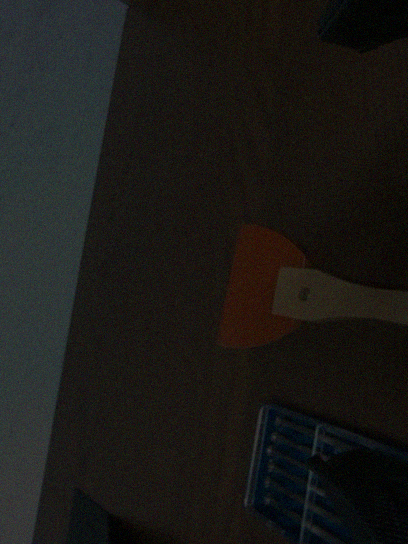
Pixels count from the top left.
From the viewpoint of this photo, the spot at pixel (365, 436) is 9.8 inches away.
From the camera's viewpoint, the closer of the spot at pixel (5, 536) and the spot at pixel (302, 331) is the spot at pixel (302, 331).
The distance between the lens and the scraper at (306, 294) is 11.3 inches.
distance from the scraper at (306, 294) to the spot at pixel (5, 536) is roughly 19.5 inches
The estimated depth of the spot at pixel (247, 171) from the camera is 14.6 inches.
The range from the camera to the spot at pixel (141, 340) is 17.6 inches.
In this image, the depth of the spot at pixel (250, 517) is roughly 11.7 inches.
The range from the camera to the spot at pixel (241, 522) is 11.9 inches.
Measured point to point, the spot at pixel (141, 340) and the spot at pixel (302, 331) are 8.0 inches apart.
